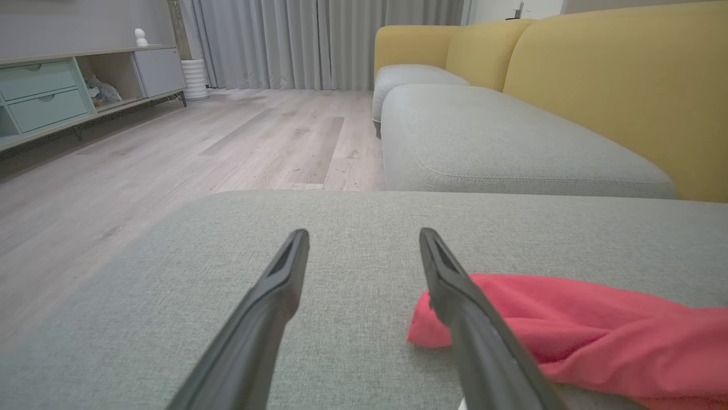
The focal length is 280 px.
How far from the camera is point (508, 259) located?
0.242m

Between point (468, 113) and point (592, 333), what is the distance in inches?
30.14

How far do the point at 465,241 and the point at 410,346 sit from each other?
127 mm

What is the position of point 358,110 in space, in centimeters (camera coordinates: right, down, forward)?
(-4.6, -95.0, 245.2)

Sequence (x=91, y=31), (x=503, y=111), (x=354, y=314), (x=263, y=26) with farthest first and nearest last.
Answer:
(x=263, y=26), (x=91, y=31), (x=503, y=111), (x=354, y=314)

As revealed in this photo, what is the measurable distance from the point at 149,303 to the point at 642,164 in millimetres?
841

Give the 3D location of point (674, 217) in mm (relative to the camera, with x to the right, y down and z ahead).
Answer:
(372, 0, 313)

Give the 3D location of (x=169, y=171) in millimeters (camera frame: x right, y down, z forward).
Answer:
(-929, -223, 1305)

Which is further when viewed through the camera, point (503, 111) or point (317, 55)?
point (317, 55)

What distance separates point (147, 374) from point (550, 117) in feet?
3.372

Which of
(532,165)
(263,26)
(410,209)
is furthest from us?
(263,26)

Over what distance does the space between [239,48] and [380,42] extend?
1701 mm

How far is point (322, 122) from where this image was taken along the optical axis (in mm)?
2061

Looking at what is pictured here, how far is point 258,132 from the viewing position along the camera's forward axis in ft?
5.926

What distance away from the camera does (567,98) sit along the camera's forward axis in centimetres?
92.5

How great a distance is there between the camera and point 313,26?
3.023m

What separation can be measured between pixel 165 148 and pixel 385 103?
1264mm

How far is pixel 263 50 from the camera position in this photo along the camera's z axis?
10.302ft

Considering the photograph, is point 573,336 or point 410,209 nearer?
point 573,336

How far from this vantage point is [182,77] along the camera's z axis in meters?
2.335

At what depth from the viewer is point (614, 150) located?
1.950 ft

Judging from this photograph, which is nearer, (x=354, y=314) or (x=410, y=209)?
(x=354, y=314)

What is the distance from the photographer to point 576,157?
21.53 inches
